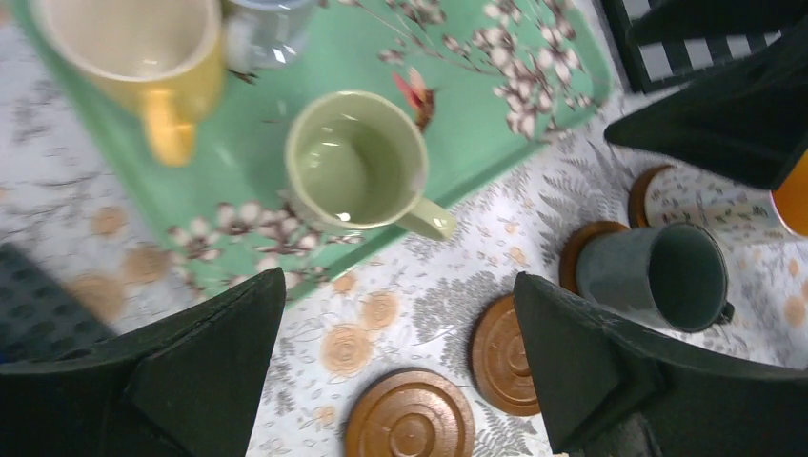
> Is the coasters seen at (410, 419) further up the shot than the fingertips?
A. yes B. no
B
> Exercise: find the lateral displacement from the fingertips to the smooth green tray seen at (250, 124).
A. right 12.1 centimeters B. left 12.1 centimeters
B
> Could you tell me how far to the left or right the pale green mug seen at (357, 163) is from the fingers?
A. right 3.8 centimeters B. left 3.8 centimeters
B
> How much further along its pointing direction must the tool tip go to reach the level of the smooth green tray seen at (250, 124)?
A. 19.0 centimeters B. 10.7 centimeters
A
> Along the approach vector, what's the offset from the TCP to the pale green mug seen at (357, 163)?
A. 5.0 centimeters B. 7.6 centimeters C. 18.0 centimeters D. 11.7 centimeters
C
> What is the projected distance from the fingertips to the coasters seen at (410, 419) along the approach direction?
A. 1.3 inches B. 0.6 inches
B
